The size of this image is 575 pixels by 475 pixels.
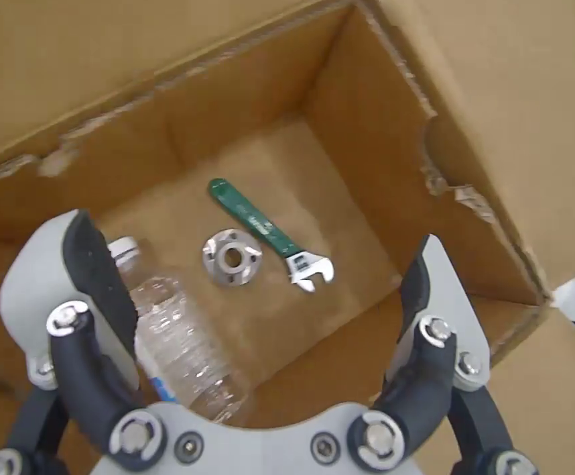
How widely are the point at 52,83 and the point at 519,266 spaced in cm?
27.8

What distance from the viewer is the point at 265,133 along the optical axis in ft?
1.102

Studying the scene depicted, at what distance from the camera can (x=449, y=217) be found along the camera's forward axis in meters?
0.238

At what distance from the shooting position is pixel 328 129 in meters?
0.316

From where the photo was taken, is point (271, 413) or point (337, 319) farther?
point (337, 319)

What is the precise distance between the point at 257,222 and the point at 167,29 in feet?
0.649

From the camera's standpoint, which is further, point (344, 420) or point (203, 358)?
point (203, 358)

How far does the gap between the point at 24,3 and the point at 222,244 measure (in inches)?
8.97

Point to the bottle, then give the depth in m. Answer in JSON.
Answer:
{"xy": [178, 333], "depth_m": 0.302}

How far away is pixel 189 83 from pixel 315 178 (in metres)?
0.196

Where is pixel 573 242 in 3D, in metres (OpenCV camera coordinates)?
(0.177, 0.003, 0.203)

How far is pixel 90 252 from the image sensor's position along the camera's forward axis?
9.1 centimetres

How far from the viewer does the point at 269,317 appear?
327 mm

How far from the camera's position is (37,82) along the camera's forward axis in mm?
130

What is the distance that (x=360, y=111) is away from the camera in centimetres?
25.7

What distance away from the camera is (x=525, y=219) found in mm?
200

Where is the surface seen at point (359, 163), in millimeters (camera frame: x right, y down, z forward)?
(67, -69, 304)

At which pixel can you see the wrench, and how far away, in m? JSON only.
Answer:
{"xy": [263, 234], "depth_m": 0.322}

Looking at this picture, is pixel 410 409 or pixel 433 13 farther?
pixel 433 13
